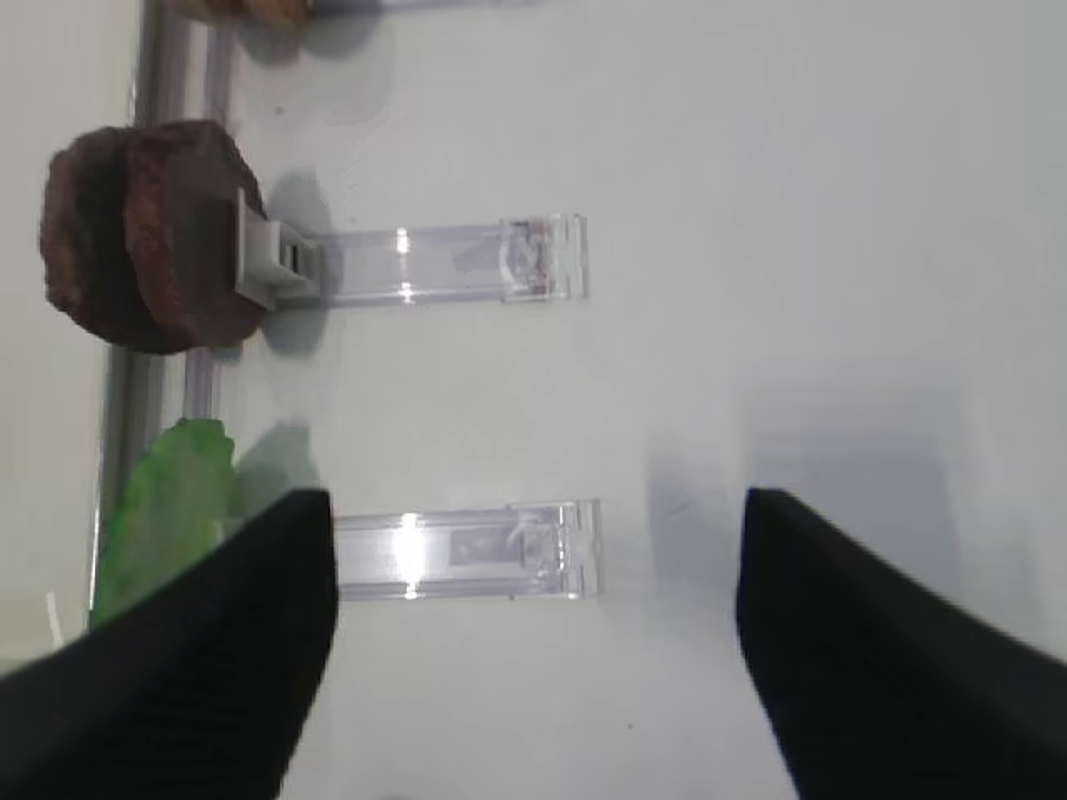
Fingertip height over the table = 21.5 cm
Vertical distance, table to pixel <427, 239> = 0.0 cm
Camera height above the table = 34.0 cm
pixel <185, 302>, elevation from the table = 7.4 cm
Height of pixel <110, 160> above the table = 7.3 cm
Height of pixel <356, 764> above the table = 0.0 cm
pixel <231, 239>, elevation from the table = 4.6 cm
